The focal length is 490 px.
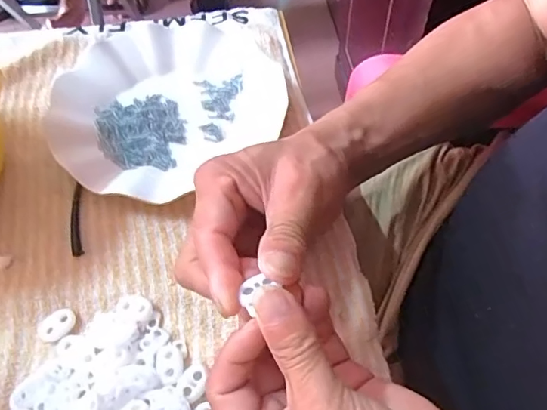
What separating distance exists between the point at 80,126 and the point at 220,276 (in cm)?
22.0

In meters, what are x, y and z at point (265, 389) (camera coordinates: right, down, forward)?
(-0.004, 0.092, 0.246)

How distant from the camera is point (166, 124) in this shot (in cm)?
38.9

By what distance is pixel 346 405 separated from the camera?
20.2 cm

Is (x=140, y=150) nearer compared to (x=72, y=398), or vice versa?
(x=72, y=398)

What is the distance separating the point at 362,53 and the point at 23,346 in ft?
2.882

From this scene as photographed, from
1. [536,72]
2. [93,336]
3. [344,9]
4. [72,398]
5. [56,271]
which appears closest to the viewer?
[72,398]

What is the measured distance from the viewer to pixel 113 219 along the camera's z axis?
0.358 metres

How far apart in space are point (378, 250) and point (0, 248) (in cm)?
28.5

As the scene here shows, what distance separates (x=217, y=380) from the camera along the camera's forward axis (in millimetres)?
229

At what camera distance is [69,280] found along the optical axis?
324mm

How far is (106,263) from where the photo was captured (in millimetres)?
335

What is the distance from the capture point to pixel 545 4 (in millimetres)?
348

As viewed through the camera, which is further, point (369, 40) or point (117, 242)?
point (369, 40)

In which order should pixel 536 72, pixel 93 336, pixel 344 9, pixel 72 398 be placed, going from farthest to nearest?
pixel 344 9 > pixel 536 72 > pixel 93 336 > pixel 72 398

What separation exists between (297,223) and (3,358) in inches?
7.83

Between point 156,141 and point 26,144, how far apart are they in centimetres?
10.8

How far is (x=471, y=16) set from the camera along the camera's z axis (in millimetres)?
376

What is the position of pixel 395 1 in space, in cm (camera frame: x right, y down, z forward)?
(16.7, -27.9, 67.3)

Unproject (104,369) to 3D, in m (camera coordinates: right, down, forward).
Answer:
(-0.096, 0.094, 0.281)

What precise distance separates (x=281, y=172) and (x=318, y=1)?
3.994 ft

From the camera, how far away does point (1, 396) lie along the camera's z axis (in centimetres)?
28.6

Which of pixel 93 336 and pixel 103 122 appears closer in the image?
pixel 93 336
